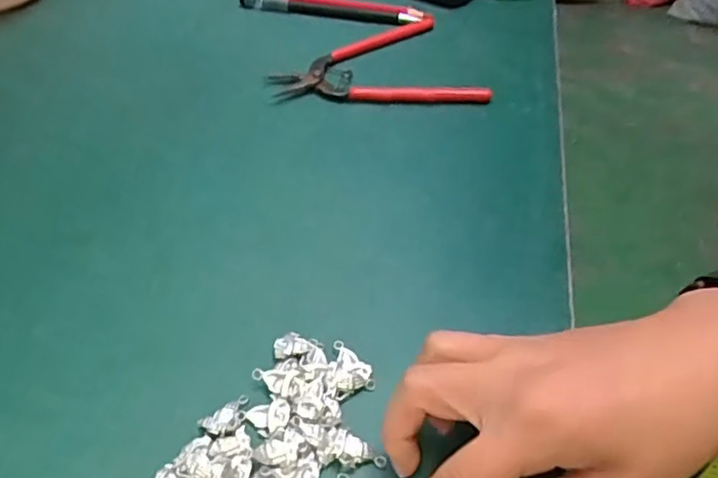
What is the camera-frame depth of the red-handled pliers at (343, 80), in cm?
45.9
